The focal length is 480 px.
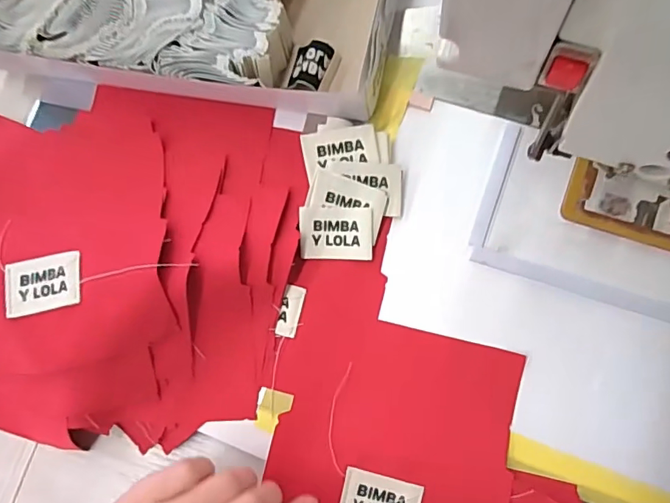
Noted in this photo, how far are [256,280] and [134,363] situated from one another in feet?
0.30

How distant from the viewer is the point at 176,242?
313 mm

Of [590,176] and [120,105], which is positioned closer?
[590,176]

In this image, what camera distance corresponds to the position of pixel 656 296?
29.6cm

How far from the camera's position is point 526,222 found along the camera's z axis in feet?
1.04

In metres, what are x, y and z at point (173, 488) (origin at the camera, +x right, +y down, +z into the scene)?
(-0.082, 0.121, 0.236)

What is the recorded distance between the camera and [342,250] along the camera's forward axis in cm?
32.9

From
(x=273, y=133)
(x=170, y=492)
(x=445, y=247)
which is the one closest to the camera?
(x=170, y=492)

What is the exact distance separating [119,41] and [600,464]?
42.5cm

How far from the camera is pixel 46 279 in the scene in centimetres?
30.6

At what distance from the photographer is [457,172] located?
1.099ft

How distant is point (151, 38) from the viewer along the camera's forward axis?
0.35 m

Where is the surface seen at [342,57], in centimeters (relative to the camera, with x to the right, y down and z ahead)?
(0.7, -13.8, 36.6)

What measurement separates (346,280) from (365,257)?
0.065 feet

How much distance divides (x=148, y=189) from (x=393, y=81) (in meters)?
0.18

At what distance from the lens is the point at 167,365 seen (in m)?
0.31

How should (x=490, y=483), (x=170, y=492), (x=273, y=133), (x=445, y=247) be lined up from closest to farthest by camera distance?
(x=170, y=492)
(x=490, y=483)
(x=445, y=247)
(x=273, y=133)

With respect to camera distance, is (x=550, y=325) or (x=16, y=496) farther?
(x=16, y=496)

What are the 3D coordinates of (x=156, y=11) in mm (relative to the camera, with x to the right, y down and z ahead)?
(-121, -162, 356)

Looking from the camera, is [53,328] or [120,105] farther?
[120,105]

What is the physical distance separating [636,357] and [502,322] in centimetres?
8.7

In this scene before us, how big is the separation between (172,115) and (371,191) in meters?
0.16

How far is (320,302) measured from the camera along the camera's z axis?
0.32 meters
